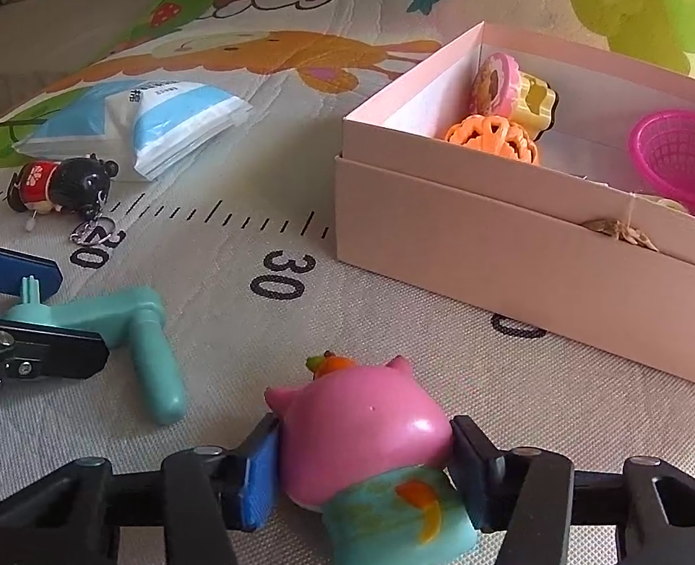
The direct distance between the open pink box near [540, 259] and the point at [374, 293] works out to 7 centimeters.
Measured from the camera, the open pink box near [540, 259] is 19 centimeters away.
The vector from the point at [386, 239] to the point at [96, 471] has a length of 16 centimeters.
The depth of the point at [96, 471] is 8 centimeters.
